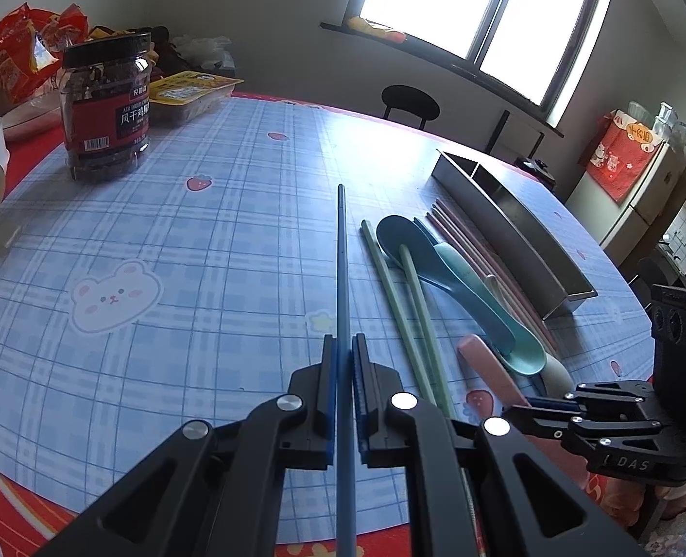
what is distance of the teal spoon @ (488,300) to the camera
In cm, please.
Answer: 21.8 cm
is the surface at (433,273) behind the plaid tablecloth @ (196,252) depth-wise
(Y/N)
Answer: Y
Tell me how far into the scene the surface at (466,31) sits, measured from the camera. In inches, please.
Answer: 40.5 in
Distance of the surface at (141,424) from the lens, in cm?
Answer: 10.7 cm
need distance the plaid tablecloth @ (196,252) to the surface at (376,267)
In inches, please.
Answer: 5.3 in
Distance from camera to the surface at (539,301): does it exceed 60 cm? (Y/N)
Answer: N
